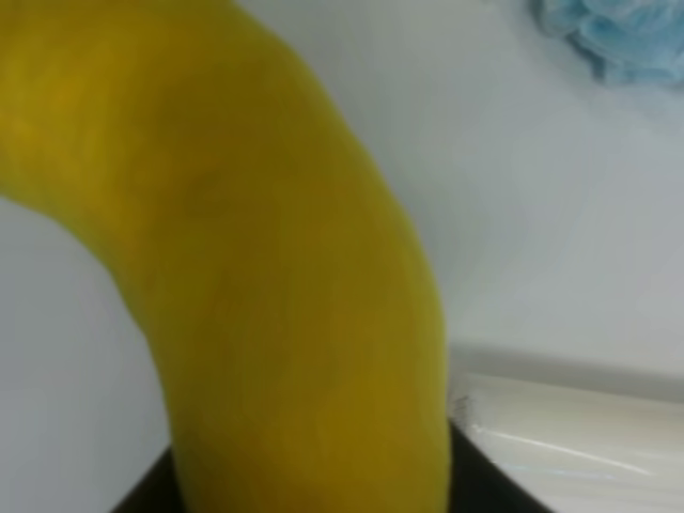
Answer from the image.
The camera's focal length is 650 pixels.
Would point (564, 414) be more than 100 millimetres from the camera in this shot? (Y/N)
Y

For the log: distance between point (621, 403) and the long white translucent packet at (566, 426)? Roughly is fine.
33 millimetres

Please compute the straight-line distance between point (525, 466) and point (564, 414). Roughly is fine.
29 millimetres

Checking: how far is the long white translucent packet at (566, 426) from my camera right now? Roughly is fine.
286 millimetres

Find the distance between point (36, 229) and the camera. Roughly is fine.
309 millimetres

In this picture, how far from the camera is point (122, 401)? Roughly is fine.
293 millimetres

